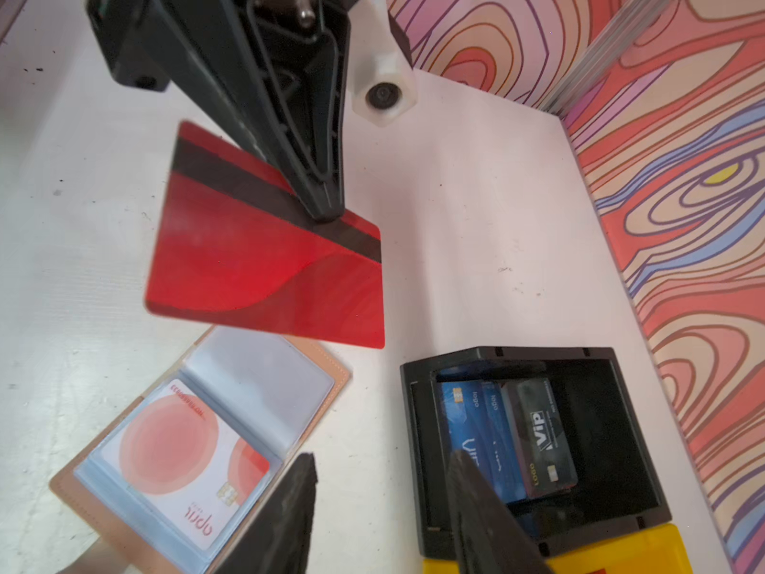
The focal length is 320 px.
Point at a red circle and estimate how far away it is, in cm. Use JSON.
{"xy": [170, 437], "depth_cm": 20.6}
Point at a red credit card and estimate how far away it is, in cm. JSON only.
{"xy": [256, 268], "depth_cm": 9.6}
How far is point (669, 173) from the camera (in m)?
0.449
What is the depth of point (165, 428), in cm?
20.7
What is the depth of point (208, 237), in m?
0.087
